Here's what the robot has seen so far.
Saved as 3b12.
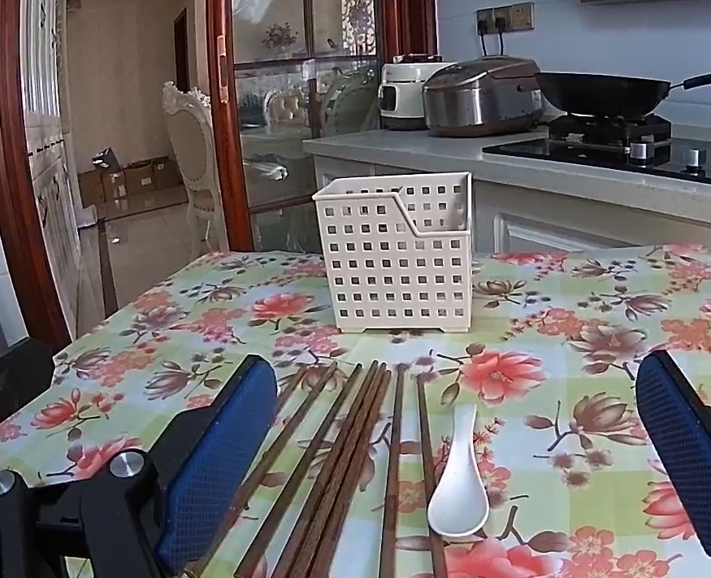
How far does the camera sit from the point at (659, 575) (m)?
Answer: 0.205 m.
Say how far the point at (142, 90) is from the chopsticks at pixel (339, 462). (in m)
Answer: 6.095 m.
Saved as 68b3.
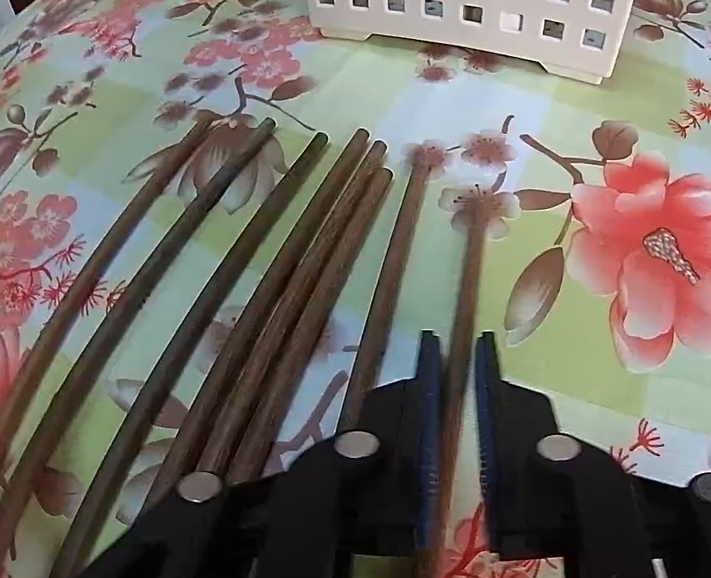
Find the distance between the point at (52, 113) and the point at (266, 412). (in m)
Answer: 0.208 m.
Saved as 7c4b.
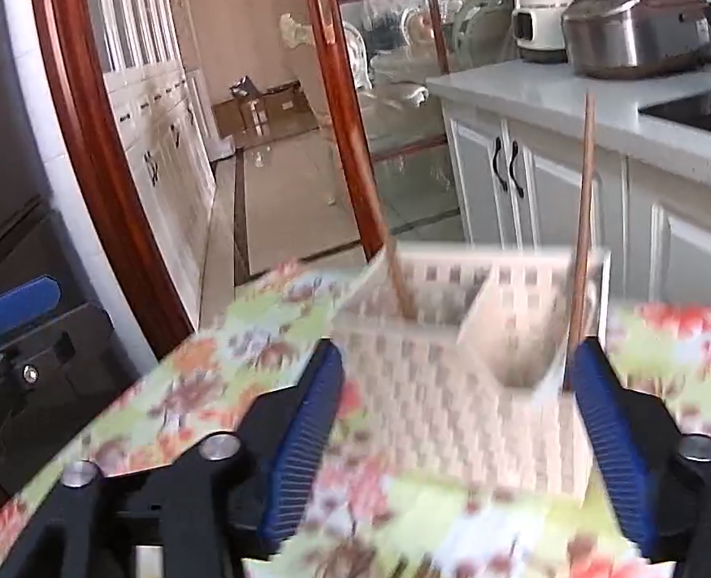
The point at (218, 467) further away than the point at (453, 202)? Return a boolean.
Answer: False
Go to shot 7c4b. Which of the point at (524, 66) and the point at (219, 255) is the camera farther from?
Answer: The point at (219, 255).
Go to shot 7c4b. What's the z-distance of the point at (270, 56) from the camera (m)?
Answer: 5.382 m.
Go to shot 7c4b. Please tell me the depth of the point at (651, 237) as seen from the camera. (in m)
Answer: 0.653 m.
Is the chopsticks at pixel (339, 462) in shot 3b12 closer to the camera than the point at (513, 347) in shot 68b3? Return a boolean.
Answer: False
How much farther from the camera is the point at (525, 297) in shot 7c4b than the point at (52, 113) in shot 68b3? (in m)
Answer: 0.076 m.
